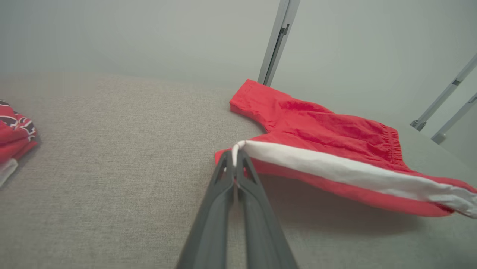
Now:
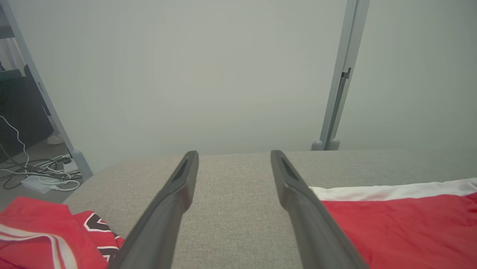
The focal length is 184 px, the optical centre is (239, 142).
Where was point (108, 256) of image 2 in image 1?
[4, 121]
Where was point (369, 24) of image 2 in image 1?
out of view
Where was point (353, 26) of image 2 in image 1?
out of view
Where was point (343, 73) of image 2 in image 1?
[282, 29]
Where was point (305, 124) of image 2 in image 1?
[243, 73]
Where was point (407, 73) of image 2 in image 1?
[334, 42]
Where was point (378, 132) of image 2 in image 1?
[303, 93]
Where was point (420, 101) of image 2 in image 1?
[340, 70]
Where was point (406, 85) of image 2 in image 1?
[331, 53]
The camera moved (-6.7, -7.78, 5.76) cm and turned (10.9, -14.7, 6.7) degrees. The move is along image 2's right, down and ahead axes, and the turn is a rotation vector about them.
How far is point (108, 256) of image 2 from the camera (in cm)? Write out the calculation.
Same point in image 1: (4, 121)
Lens distortion: too large to triangulate
Depth by eye ≈ 19.3 cm
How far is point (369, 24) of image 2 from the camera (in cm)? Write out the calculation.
Same point in image 1: out of view, so can't triangulate
Depth by eye ≈ 53.2 cm
